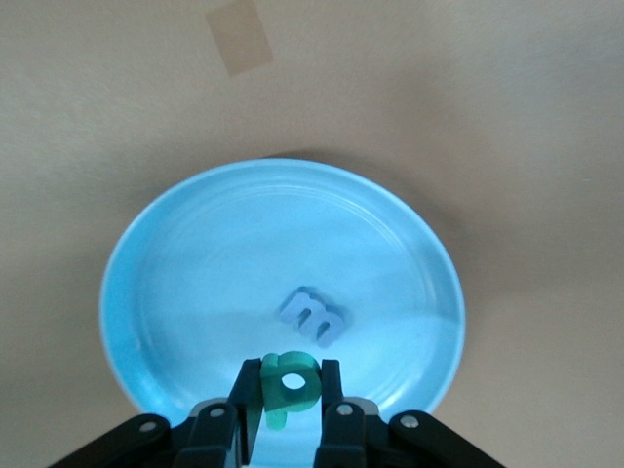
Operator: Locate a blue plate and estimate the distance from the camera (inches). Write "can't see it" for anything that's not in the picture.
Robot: (195, 253), 8.2 in
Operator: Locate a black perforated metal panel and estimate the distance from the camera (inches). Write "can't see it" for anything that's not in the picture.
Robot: can't see it
